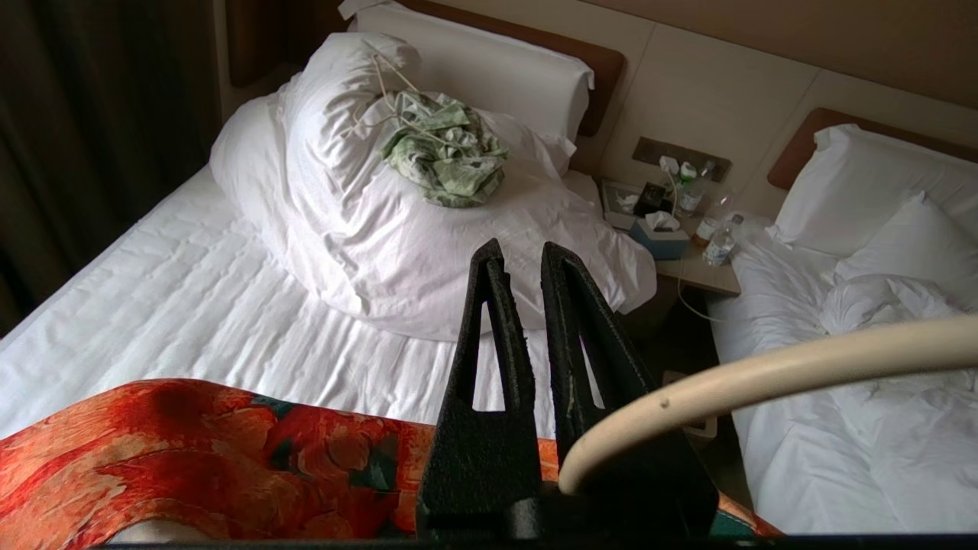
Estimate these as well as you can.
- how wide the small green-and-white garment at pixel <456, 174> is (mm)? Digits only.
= 294
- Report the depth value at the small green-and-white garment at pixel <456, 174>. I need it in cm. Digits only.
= 100.0
